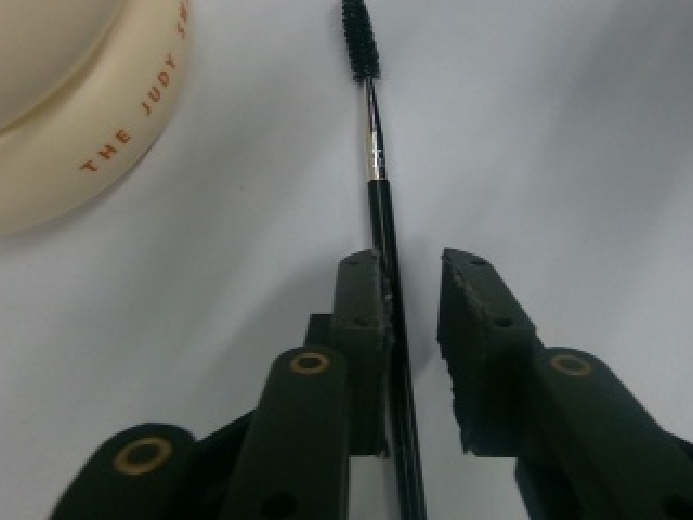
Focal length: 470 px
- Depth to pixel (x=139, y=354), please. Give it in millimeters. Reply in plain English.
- 113 mm, roughly.
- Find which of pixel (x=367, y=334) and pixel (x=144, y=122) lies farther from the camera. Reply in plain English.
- That's pixel (x=144, y=122).
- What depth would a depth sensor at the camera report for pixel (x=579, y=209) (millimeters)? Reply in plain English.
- Depth: 126 mm.
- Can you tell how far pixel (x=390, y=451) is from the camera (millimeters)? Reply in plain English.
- Roughly 111 mm from the viewpoint.
